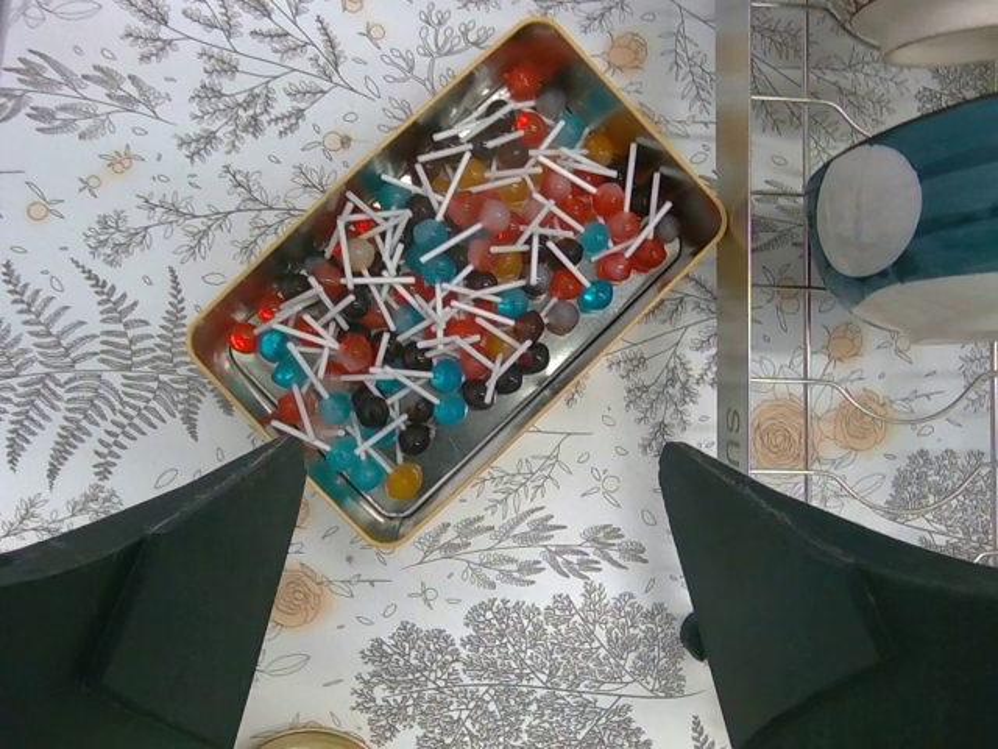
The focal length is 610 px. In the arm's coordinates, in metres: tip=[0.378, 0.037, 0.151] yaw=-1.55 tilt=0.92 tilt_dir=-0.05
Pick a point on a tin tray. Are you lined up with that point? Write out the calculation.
Tin tray: at (462, 451)
Going straight down, the gripper lands at: (460, 431)
Offset right in the picture ~ 0.001 m
Offset up in the picture ~ -0.009 m
Picture right, in the arm's axes = (cos(yaw), sin(yaw)) = (cos(-1.55), sin(-1.55)) = (0.021, -1.000)
Picture up, in the arm's axes = (-sin(yaw), cos(yaw)) = (1.000, 0.021)
Move = offset right * picture right + offset up * picture up = 0.001 * (0.021, -1.000) + (-0.009) * (1.000, 0.021) = (-0.009, -0.001) m
New position = tip + move = (0.378, 0.037) + (-0.009, -0.001) = (0.369, 0.036) m
Distance to move = sqrt((-0.009)**2 + (-0.001)**2) = 0.009 m
Lined up (within 0.02 m)? 0.009 < 0.02, so yes
